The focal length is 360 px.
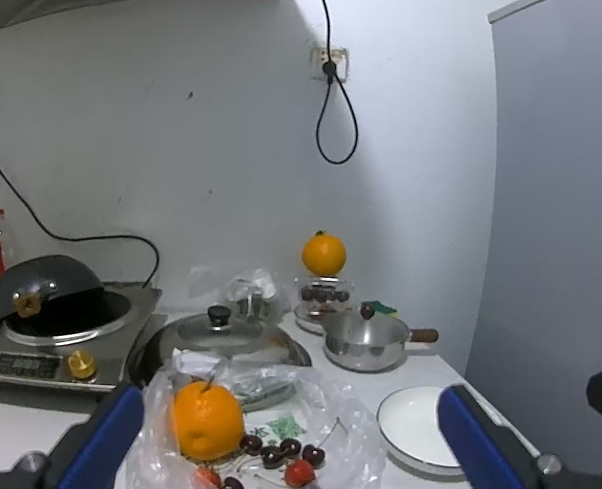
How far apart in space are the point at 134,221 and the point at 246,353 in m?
0.47

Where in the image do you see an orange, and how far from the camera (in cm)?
(206, 421), 34.8 cm

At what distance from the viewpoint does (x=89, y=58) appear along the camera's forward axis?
2.337 ft

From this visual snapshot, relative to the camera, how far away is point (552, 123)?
1.775 ft

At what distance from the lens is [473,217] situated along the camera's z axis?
965 millimetres

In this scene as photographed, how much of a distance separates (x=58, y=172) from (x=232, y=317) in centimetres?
59.9

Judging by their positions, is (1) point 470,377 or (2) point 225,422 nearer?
(2) point 225,422

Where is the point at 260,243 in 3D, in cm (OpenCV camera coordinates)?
(-10.0, -0.4, 87.2)

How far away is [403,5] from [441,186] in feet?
1.80

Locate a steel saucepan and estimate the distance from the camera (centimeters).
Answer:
(366,343), 61.8 centimeters

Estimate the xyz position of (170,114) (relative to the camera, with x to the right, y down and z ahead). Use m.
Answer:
(-0.311, -0.323, 0.784)

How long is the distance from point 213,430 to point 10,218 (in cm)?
83.9

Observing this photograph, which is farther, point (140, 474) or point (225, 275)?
point (225, 275)

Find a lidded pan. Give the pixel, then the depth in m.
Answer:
[221,343], 0.552 m

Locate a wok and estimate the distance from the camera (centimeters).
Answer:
(46, 282), 53.9 centimeters

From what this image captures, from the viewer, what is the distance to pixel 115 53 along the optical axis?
72.5 centimetres

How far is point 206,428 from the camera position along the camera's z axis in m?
0.34

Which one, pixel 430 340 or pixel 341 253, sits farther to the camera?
pixel 341 253

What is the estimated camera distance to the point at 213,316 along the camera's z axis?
586 mm

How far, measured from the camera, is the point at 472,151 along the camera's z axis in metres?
0.93

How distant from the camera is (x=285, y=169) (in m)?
0.86
